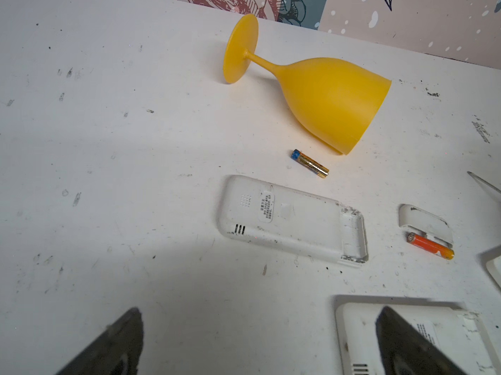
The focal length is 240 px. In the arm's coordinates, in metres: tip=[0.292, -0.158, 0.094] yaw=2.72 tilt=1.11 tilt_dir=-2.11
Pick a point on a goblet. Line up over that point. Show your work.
Goblet: at (334, 102)
Where the gripper would land: (227, 339)
Offset right in the image ≈ 0.085 m
Offset up in the image ≈ 0.181 m
Image right, in the arm's axes = (cos(yaw), sin(yaw)) = (cos(2.72), sin(2.72)) = (-0.912, 0.409)
Image up, in the arm's axes = (-sin(yaw), cos(yaw)) = (-0.409, -0.912)
Move = offset right × image right + offset up × image up = 0.085 × (-0.912, 0.409) + 0.181 × (-0.409, -0.912) = (-0.152, -0.130) m
Target = tip + move = (0.292, -0.158) + (-0.152, -0.130) = (0.140, -0.288) m
Length of the move = √((-0.152)² + (-0.130)²) = 0.200 m
Lined up before the move (within 0.02 m)? 0.200 ≥ 0.02, so no
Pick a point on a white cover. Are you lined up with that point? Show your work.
White cover: at (428, 222)
Where the gripper would land: (227, 339)
Offset right in the image ≈ 0.198 m
Offset up in the image ≈ 0.096 m
Image right, in the arm's axes = (cos(yaw), sin(yaw)) = (cos(2.72), sin(2.72)) = (-0.912, 0.409)
Image up, in the arm's axes = (-sin(yaw), cos(yaw)) = (-0.409, -0.912)
Move = offset right × image right + offset up × image up = 0.198 × (-0.912, 0.409) + 0.096 × (-0.409, -0.912) = (-0.220, -0.007) m
Target = tip + move = (0.292, -0.158) + (-0.220, -0.007) = (0.072, -0.165) m
Length of the move = √((-0.220)² + (-0.007)²) = 0.220 m
Lined up (within 0.02 m)? 0.220 ≥ 0.02, so no
